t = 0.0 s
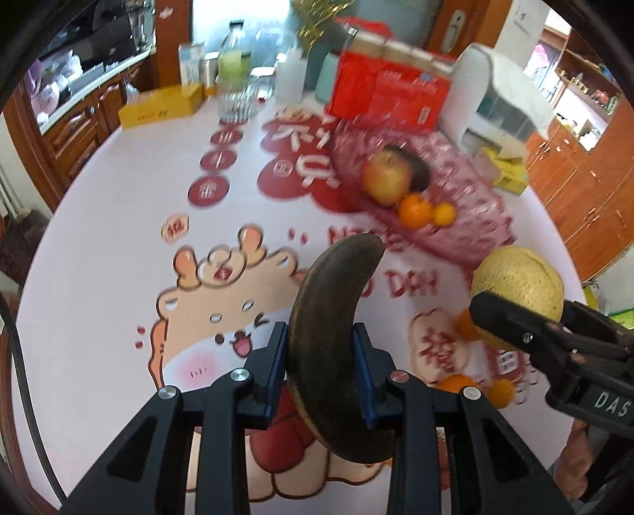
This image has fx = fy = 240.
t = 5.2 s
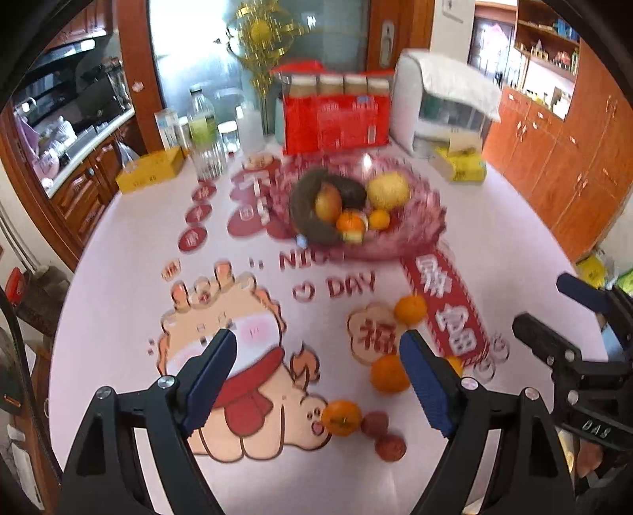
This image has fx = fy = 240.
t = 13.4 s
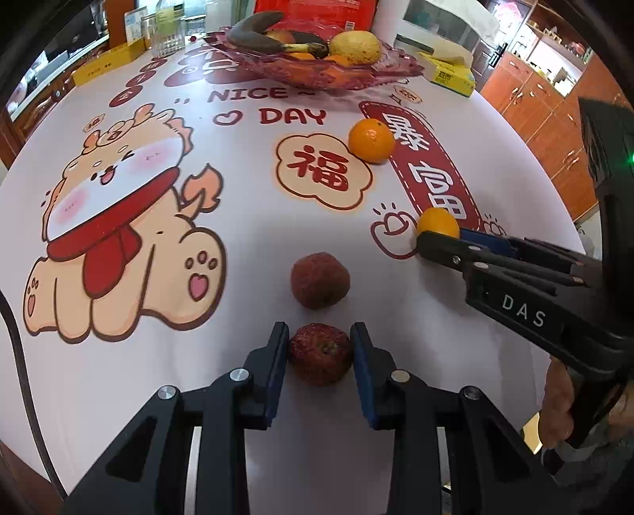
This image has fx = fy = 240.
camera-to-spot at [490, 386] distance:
13.8 centimeters
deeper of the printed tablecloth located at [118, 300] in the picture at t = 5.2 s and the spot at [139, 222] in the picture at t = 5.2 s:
The spot at [139, 222] in the picture at t = 5.2 s
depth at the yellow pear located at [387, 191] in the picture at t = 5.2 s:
34.9 centimeters
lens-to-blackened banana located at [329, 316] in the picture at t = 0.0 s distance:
10.9 centimeters
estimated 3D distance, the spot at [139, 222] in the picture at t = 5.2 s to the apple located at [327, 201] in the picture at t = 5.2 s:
39.3 centimeters
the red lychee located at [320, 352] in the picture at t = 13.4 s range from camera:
10.2 centimeters
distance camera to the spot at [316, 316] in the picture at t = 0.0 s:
10.8 centimeters
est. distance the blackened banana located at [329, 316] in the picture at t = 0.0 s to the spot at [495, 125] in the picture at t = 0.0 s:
62.7 centimeters
